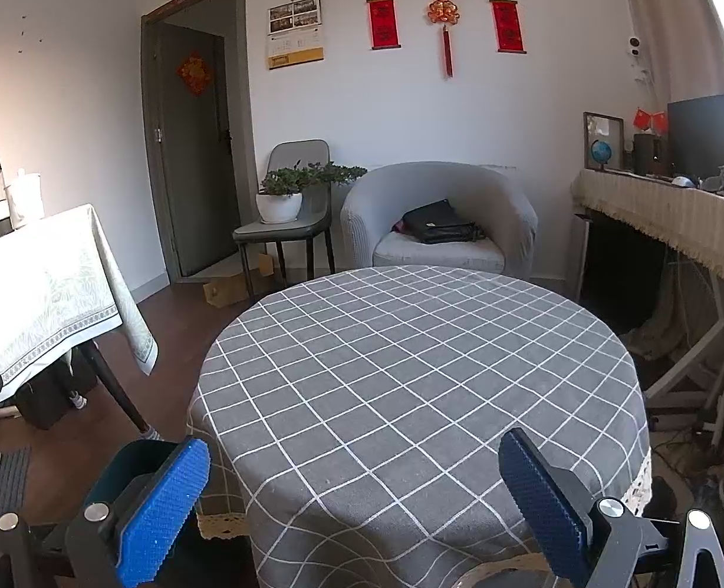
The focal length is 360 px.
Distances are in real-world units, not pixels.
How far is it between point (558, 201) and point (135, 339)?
1877mm

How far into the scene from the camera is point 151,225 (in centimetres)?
221.0

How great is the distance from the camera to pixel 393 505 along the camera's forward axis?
0.194m

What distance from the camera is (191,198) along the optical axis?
8.214ft

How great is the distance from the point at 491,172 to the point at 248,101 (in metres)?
1.381

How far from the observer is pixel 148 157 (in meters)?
2.092

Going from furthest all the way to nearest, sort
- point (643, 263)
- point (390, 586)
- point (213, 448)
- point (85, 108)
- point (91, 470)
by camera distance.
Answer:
1. point (85, 108)
2. point (643, 263)
3. point (91, 470)
4. point (213, 448)
5. point (390, 586)

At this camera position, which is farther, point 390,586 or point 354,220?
point 354,220

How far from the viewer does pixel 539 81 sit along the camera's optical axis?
1.421 meters

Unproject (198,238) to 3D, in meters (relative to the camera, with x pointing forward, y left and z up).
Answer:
(2.619, 1.269, 0.458)

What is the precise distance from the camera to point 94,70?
1471 millimetres

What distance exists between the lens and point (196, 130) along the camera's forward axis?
2.434 meters

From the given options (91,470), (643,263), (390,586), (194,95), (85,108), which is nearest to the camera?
(390,586)

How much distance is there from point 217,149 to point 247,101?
1037mm

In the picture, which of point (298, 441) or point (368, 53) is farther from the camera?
point (368, 53)

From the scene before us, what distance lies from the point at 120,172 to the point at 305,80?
131.2 centimetres

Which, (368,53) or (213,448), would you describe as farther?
(368,53)

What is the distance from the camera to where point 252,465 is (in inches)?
9.02

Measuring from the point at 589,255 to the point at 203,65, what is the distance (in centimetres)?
300.7

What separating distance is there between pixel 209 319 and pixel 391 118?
139.8cm

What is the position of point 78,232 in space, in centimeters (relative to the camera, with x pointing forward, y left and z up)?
(59.4, 60.2, 15.0)

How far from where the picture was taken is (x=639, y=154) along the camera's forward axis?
1.282 meters

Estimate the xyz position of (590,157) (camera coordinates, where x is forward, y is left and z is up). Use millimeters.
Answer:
(1461, -1139, 715)
